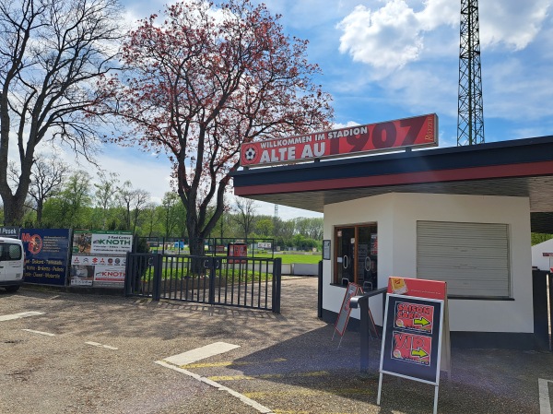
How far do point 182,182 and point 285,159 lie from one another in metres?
12.1

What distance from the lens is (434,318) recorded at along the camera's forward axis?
502 centimetres

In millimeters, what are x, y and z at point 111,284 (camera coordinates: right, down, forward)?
(-5498, 2587, 13500)

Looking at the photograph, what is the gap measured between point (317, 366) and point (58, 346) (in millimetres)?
4566

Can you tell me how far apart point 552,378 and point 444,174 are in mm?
3458

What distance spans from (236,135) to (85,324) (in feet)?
42.5

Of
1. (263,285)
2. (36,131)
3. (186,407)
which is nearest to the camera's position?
(186,407)

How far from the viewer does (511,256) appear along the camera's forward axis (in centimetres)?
827

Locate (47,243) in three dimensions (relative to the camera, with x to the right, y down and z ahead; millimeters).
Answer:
(-8301, 1336, 14641)

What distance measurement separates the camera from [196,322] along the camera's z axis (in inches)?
372

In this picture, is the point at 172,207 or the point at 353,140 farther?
the point at 172,207

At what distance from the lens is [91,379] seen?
547 centimetres

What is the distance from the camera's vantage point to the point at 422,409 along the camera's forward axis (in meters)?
4.73

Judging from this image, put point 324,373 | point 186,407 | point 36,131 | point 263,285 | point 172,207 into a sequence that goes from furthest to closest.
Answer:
1. point 172,207
2. point 36,131
3. point 263,285
4. point 324,373
5. point 186,407

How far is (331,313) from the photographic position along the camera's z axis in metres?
10.0

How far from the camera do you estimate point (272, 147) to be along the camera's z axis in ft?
30.2

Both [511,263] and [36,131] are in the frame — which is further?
[36,131]

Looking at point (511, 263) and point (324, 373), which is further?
point (511, 263)

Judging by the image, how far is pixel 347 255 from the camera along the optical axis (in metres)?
9.82

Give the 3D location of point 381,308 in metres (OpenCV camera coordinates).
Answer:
(2.15, 2.08, 8.30)

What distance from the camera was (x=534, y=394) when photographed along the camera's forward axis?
17.5 feet

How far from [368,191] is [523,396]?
434 centimetres

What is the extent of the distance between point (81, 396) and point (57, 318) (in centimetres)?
556
